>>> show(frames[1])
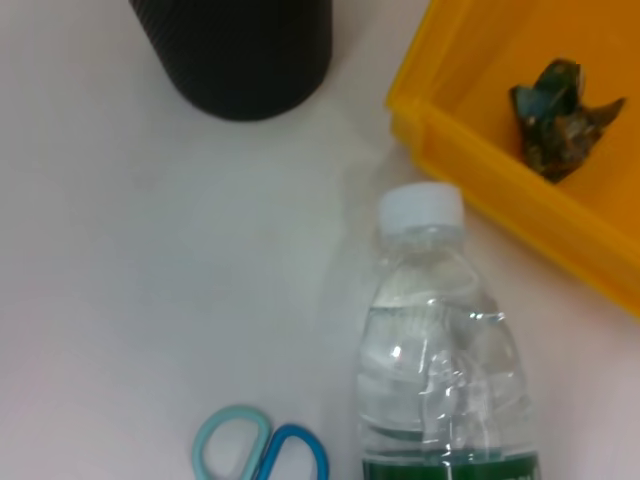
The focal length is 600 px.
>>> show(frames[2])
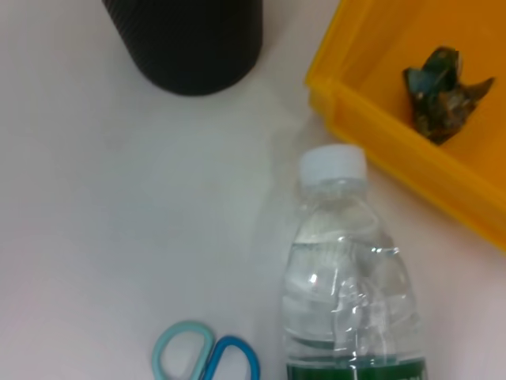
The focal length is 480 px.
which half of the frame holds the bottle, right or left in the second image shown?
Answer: right
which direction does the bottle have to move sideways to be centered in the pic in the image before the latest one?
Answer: left
